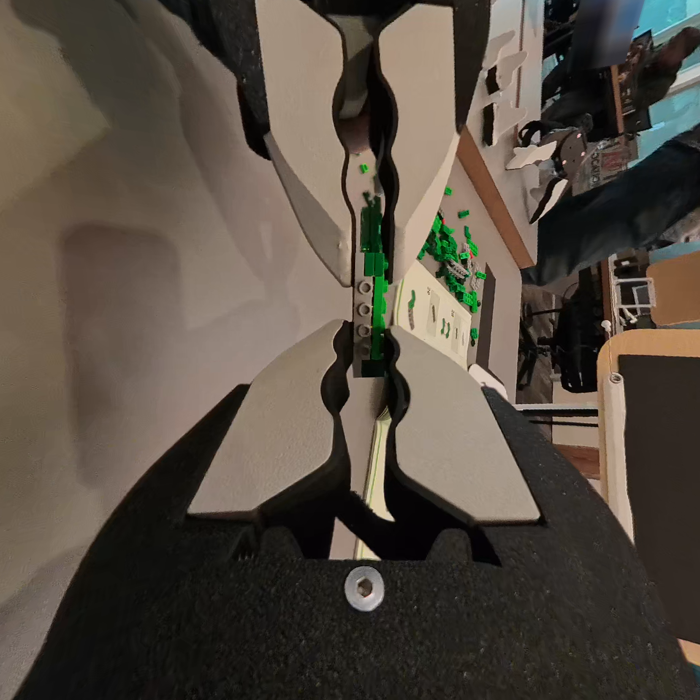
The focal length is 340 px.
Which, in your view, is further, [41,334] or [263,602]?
[41,334]

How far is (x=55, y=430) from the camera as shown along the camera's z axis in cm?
15.5

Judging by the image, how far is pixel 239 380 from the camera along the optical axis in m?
0.22

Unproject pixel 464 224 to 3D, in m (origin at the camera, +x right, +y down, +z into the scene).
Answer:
(0.174, -0.188, 0.502)

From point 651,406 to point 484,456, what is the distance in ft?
1.45

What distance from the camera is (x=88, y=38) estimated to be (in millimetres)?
177

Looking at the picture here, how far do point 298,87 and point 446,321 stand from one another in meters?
0.35

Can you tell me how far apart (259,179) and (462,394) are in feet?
0.73

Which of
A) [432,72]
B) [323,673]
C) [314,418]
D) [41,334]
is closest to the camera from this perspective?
[323,673]

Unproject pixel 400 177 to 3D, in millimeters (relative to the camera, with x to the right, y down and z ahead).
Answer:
(18, -60, 117)

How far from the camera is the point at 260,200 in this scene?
0.24 m

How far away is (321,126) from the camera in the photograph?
11.3 centimetres

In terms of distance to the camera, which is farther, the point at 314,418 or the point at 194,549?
the point at 314,418

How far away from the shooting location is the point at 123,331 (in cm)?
17.7

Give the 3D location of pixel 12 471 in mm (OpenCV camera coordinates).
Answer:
(-135, 49, 145)

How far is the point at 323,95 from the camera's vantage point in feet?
0.37

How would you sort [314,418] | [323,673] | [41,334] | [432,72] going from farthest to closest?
[41,334], [432,72], [314,418], [323,673]

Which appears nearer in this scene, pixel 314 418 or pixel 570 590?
pixel 570 590

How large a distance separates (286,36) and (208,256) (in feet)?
0.42

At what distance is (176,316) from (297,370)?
127 mm

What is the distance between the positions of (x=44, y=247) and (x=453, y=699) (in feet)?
0.68

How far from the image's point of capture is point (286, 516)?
65 millimetres

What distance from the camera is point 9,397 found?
0.15m
